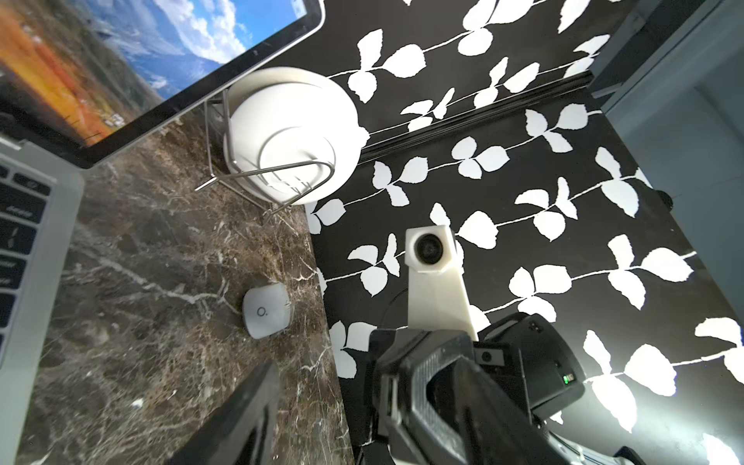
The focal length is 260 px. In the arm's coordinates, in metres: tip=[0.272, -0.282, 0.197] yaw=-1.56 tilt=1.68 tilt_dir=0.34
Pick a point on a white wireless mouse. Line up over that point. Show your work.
White wireless mouse: at (266, 310)
Spot straight below the gripper: below the image
Offset right in the image ≈ 0.036 m
Offset up in the image ≈ 0.236 m
Image right, in the arm's axes = (cos(yaw), sin(yaw)) = (cos(-1.56), sin(-1.56)) = (0.011, -1.000)
Image up, in the arm's axes = (-sin(yaw), cos(yaw)) = (1.000, 0.011)
Move = offset right × image right + offset up × image up = 0.036 × (0.011, -1.000) + 0.236 × (1.000, 0.011) = (0.236, -0.033) m
Goal = tip + move = (0.272, -0.282) + (0.236, -0.033) = (0.508, -0.315) m
Distance to move = √(0.236² + (-0.033)²) = 0.238 m
Lined up before moving (within 0.02 m)? 0.238 ≥ 0.02, so no
